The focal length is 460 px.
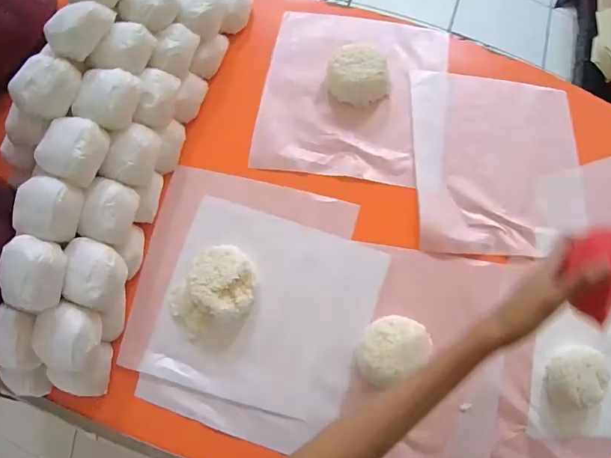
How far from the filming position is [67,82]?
45.2 centimetres

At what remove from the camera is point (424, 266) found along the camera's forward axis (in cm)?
55.3

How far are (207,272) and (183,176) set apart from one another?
0.152 m

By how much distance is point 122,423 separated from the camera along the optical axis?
526 millimetres

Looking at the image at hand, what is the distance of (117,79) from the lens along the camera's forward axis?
47.9 cm

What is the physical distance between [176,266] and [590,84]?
5.412 feet

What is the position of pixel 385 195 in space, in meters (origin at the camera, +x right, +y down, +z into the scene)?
(0.099, -0.043, 0.574)

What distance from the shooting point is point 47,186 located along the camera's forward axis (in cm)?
43.8

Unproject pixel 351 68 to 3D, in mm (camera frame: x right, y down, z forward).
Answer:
(54, -209, 565)

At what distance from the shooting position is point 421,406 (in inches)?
13.72

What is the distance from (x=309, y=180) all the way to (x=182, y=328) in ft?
0.795

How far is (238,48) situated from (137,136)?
22.0 centimetres

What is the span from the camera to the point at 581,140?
23.13 inches

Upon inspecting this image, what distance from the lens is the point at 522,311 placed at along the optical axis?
1.138 ft

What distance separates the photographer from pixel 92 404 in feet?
1.704

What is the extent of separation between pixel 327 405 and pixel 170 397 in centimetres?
19.4

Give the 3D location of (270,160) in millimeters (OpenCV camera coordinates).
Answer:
(-46, -89, 591)

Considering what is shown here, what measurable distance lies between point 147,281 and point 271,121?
26.0cm
